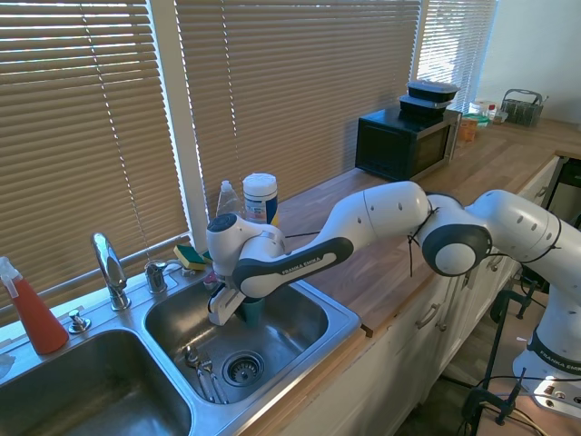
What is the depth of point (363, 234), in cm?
72.8
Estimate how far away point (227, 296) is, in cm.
88.6
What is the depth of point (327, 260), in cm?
72.9
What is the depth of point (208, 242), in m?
0.82
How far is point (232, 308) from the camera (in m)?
0.92
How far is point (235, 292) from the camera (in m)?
0.92
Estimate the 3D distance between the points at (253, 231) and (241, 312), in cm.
28.5
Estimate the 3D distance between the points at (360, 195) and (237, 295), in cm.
41.3
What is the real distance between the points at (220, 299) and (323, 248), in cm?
30.8
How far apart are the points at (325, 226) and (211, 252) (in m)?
0.27
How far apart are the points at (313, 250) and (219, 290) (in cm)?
28.6
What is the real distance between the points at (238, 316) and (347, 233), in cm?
45.4
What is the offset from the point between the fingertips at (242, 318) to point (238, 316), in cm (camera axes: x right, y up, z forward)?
-1.0, 1.0, -1.7
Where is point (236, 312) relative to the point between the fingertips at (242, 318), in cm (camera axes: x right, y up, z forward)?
-1.3, 2.4, -3.2
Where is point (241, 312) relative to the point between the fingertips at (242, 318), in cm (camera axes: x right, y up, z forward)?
0.3, 2.8, -3.8
